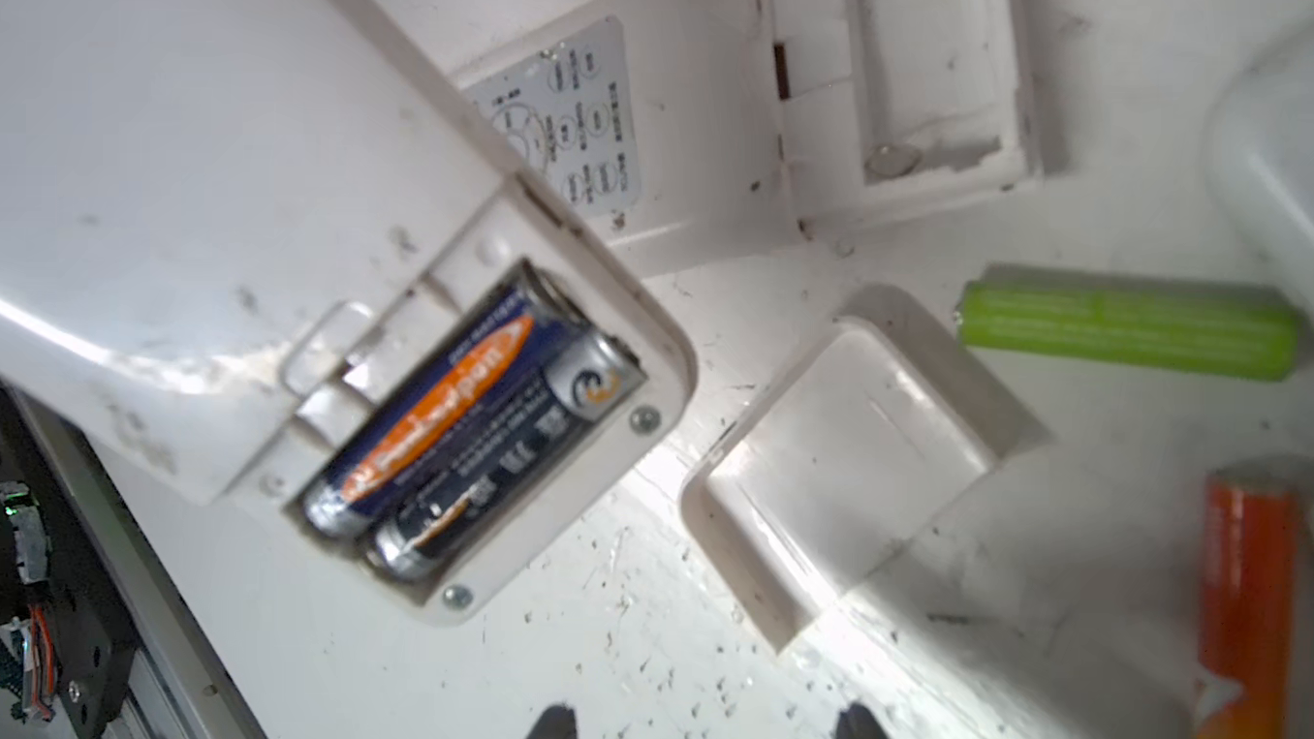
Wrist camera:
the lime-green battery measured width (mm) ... 10
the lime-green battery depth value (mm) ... 93
